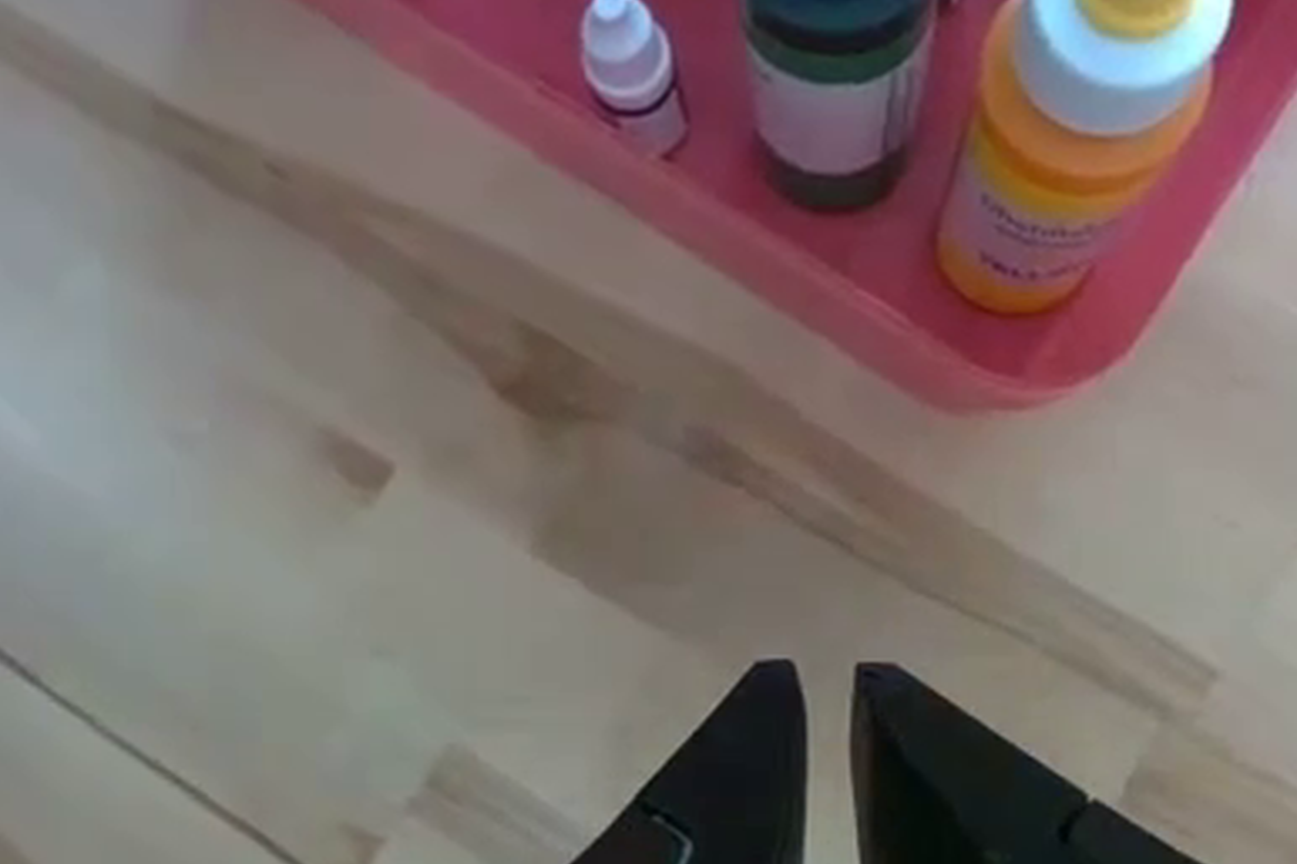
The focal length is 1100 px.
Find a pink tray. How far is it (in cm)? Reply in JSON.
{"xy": [465, 8], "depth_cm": 25.8}
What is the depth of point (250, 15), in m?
0.26
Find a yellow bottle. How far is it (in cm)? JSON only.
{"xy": [1107, 35], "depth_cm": 14.5}
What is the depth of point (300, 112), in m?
0.26
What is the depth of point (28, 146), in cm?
26.3
